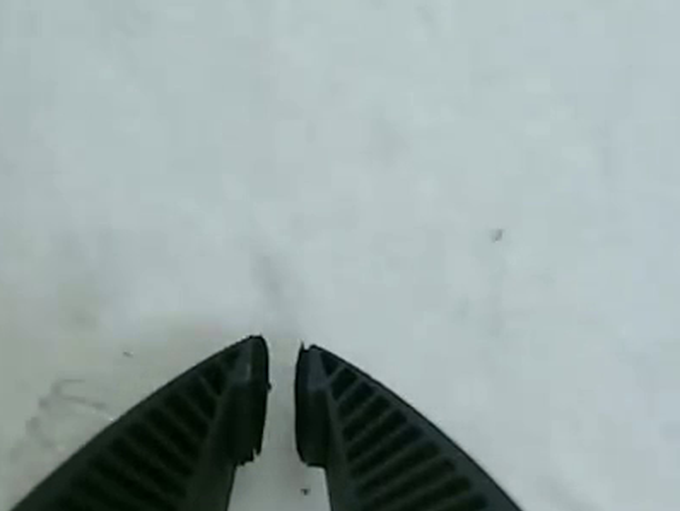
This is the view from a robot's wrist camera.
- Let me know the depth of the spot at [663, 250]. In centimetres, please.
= 16
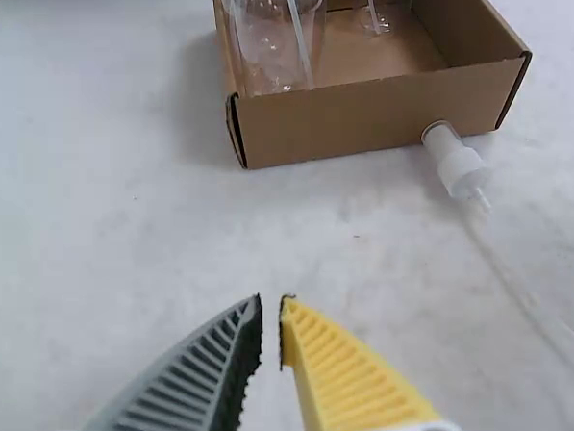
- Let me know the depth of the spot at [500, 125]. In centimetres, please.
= 26
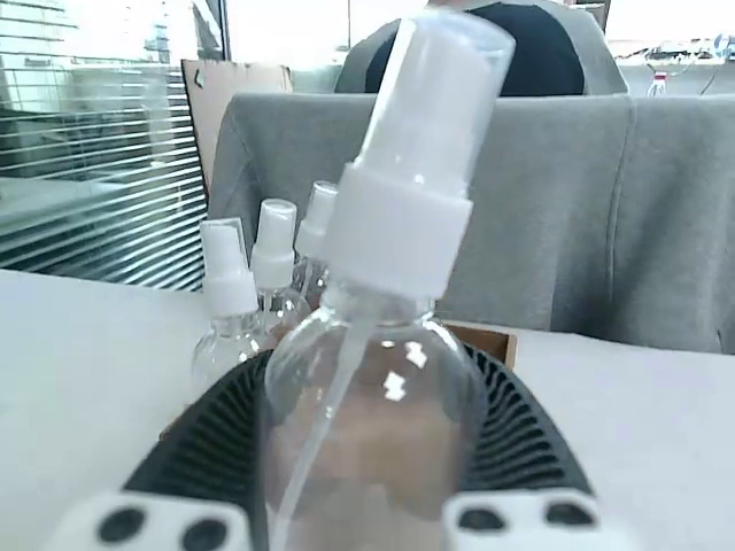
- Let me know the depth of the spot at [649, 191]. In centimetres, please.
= 42
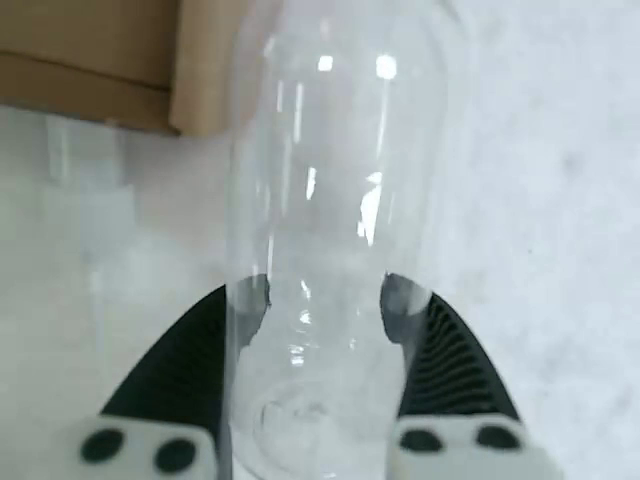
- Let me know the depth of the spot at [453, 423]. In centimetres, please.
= 8
